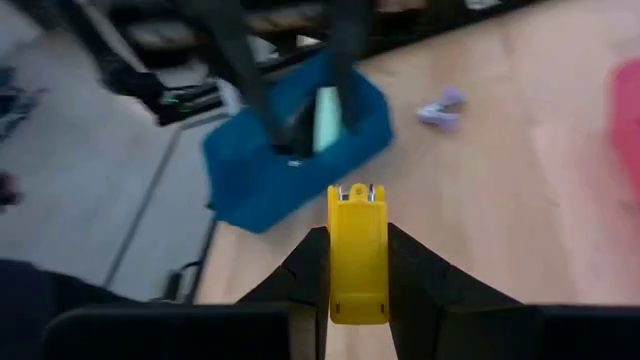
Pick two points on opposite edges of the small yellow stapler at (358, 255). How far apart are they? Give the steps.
True size: about 3.9 cm
Edge pixels: (357, 184), (359, 324)
Apparent size = sqrt((359 - 357)^2 + (324 - 184)^2) = 140 px
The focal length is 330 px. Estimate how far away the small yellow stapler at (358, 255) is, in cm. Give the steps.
Depth = focal length * true size / apparent size = 330 * 3.9 / 140 = 9.2 cm
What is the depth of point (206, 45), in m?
0.178
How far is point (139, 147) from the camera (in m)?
2.649
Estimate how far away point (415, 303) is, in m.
0.070
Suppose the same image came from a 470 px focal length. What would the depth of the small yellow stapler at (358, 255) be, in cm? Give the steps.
Depth = focal length * true size / apparent size = 470 * 3.9 / 140 = 13.1 cm
